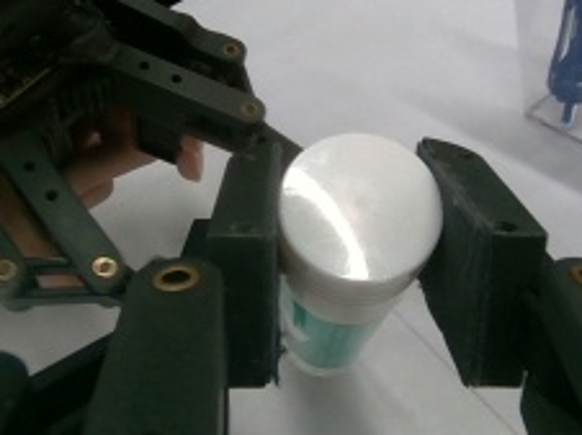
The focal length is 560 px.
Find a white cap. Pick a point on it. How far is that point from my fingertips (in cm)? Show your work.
Where the fingertips would meet: pixel (344, 189), depth ~ 11.2 cm
White cap: pixel (359, 202), depth ~ 9.1 cm
Ahead = object depth - fingertip depth = 9.1 - 11.2 = -2.1 cm
Right of the fingertips ~ 0.1 cm
Down from the fingertips ~ 0.1 cm
Distance = sqrt(ahead**2 + right**2 + down**2) = sqrt((-2.1)**2 + 0.1**2 + 0.1**2) = 2.1 cm
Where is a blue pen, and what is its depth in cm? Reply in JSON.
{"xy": [572, 60], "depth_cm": 21.7}
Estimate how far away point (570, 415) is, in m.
0.066
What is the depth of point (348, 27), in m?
0.386
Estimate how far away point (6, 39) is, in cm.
14.9
